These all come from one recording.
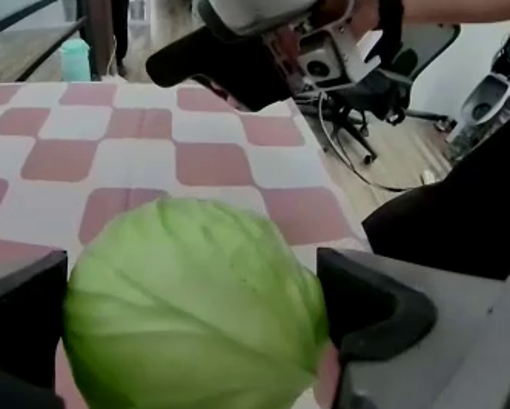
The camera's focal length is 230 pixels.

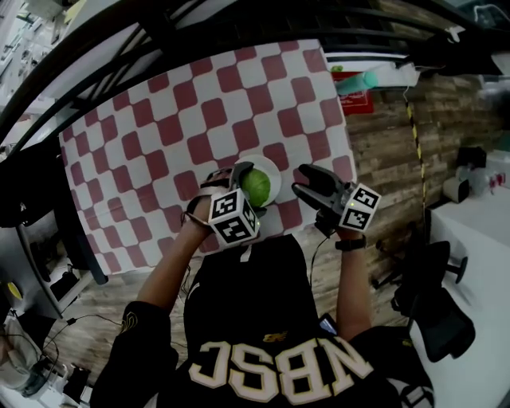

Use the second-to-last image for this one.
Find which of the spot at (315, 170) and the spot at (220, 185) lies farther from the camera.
spot at (315, 170)

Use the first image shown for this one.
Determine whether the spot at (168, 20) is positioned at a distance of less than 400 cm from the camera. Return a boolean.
True

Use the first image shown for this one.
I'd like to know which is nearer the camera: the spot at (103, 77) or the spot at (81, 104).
spot at (81, 104)

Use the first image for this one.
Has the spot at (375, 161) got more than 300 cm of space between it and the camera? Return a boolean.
False

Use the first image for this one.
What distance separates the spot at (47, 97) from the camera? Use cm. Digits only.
23.4

